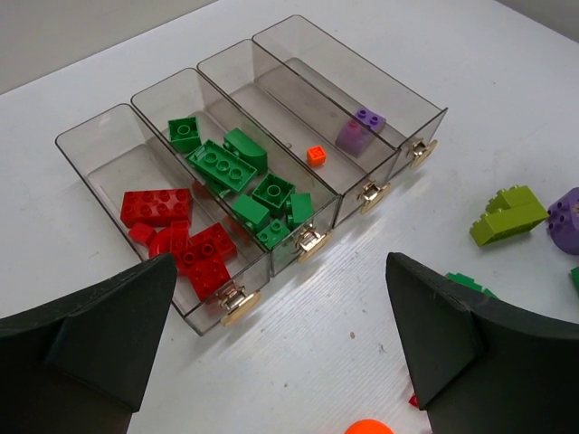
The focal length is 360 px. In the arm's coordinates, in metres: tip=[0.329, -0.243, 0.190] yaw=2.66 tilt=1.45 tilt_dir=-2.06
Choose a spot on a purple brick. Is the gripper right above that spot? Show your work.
Purple brick: at (564, 212)
Spot straight below the gripper: (279, 351)
Offset right in the picture ≈ 0.283 m
Offset up in the picture ≈ 0.126 m
Picture right, in the arm's axes = (cos(yaw), sin(yaw)) = (cos(2.66), sin(2.66)) = (-0.886, 0.463)
Picture up, in the arm's axes = (-sin(yaw), cos(yaw)) = (-0.463, -0.886)
Move = offset right × picture right + offset up × picture up = 0.283 × (-0.886, 0.463) + 0.126 × (-0.463, -0.886) = (-0.309, 0.019) m
New position = tip + move = (0.329, -0.243) + (-0.309, 0.019) = (0.020, -0.224) m
Distance to move = √((-0.309)² + 0.019²) = 0.310 m
Lined up (within 0.02 m)? 0.310 ≥ 0.02, so no
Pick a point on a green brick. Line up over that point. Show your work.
Green brick: at (238, 144)
Spot straight below the gripper: (279, 351)
Offset right in the picture ≈ -0.044 m
Offset up in the picture ≈ 0.195 m
Picture right, in the arm's axes = (cos(yaw), sin(yaw)) = (cos(2.66), sin(2.66)) = (-0.886, 0.463)
Picture up, in the arm's axes = (-sin(yaw), cos(yaw)) = (-0.463, -0.886)
Move = offset right × picture right + offset up × picture up = -0.044 × (-0.886, 0.463) + 0.195 × (-0.463, -0.886) = (-0.051, -0.193) m
New position = tip + move = (0.329, -0.243) + (-0.051, -0.193) = (0.278, -0.436) m
Distance to move = √((-0.051)² + (-0.193)²) = 0.200 m
Lined up before moving (within 0.02 m)? 0.200 ≥ 0.02, so no
